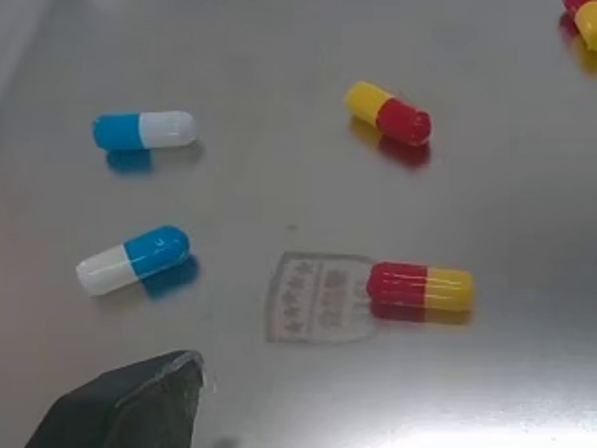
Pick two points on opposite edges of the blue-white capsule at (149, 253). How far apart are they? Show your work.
Actual size: about 2.1 cm
Endpoints: (80, 281), (187, 238)
Apparent size = sqrt((187 - 80)^2 + (281 - 238)^2) = 115 px
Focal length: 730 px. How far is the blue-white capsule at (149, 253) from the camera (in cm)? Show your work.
Distance from the camera = focal length * actual size / apparent size = 730 * 2.1 / 115 = 13.3 cm
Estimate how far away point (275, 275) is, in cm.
13.7
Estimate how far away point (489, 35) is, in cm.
17.1
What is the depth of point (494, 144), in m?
0.15
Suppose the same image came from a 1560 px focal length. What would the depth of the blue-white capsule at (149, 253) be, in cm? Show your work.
Distance from the camera = focal length * actual size / apparent size = 1560 * 2.1 / 115 = 28.5 cm
